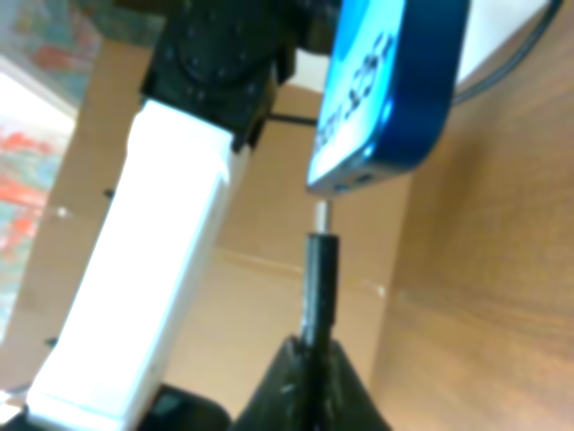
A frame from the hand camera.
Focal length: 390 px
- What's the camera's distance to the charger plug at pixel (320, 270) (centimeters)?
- Close to 9.3 centimeters.
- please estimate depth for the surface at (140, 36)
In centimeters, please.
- Depth: 87.0 centimeters.
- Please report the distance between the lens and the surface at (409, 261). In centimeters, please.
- About 75.6 centimeters from the camera.
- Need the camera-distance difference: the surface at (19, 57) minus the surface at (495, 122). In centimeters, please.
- I'd say 83.4 centimeters.
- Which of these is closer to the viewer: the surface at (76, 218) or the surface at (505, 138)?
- It looks like the surface at (505, 138) is nearer.
